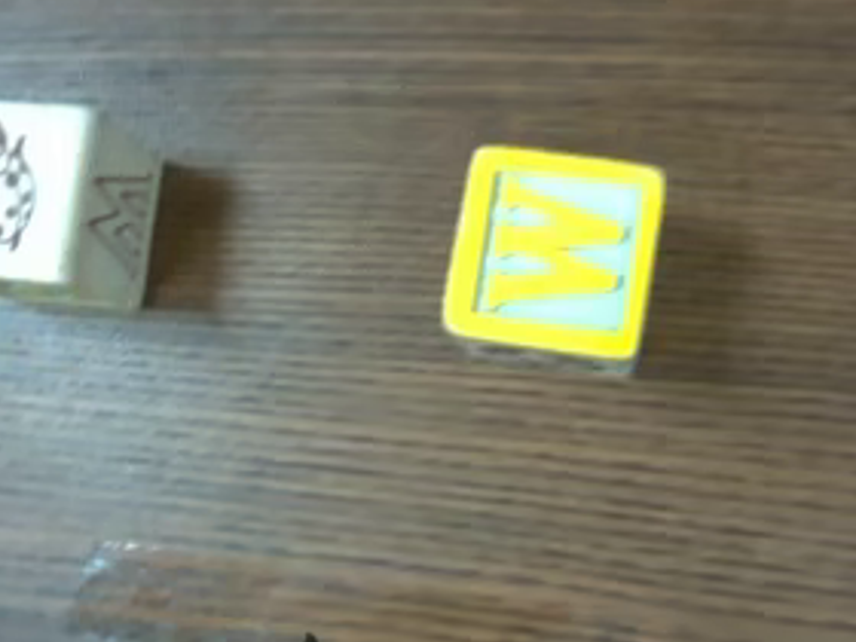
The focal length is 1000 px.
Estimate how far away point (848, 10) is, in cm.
18.0
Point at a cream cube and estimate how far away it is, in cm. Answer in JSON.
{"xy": [38, 188], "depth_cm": 16.5}
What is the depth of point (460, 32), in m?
0.189
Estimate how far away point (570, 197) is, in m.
0.151
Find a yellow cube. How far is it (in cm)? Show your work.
Pixel: (548, 288)
Opposite edges: (536, 357), (571, 158)
Apparent size = sqrt((571 - 536)^2 + (357 - 158)^2) = 202 px
Actual size: about 3.1 cm
Distance = focal length * actual size / apparent size = 1000 * 3.1 / 202 = 15.3 cm
